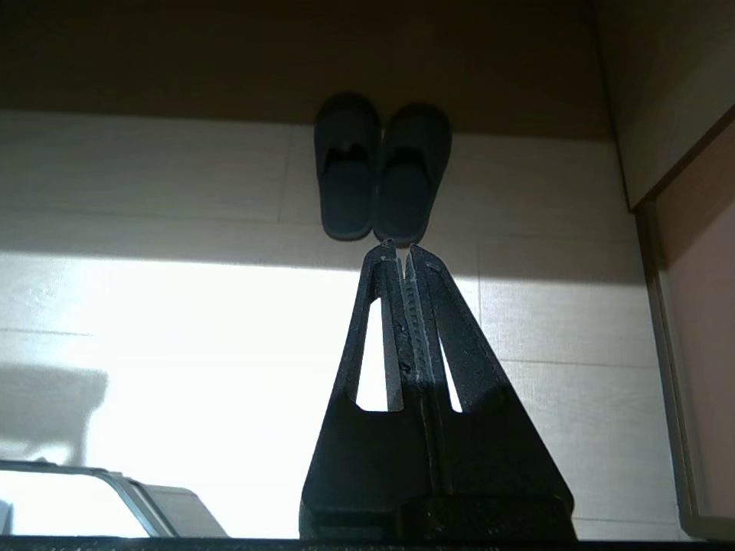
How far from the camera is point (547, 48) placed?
0.909 meters

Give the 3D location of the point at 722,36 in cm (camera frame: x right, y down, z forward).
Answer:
(41.9, -28.3, 58.3)

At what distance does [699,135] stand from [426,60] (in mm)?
465

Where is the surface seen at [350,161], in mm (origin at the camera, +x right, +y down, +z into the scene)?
(-27, -178, 773)

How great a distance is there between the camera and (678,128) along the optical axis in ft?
2.167

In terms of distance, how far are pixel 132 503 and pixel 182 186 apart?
1.693ft

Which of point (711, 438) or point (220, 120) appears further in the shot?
point (220, 120)

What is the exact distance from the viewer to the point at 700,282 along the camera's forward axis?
24.61 inches

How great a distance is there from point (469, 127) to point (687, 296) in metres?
0.417

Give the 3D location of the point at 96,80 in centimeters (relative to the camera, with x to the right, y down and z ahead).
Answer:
(-47.3, -34.0, 85.8)

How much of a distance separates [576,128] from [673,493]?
0.571m

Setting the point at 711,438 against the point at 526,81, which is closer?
the point at 711,438

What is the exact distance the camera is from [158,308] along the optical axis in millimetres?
706

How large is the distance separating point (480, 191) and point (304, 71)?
1.243 feet

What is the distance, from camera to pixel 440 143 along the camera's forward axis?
79.0 centimetres

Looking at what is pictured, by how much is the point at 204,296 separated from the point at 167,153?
0.263m

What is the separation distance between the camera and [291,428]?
2.125 feet

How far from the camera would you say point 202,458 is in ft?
2.072

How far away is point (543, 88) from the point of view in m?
0.873

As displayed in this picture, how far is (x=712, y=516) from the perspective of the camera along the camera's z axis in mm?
585

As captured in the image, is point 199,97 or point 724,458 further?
point 199,97
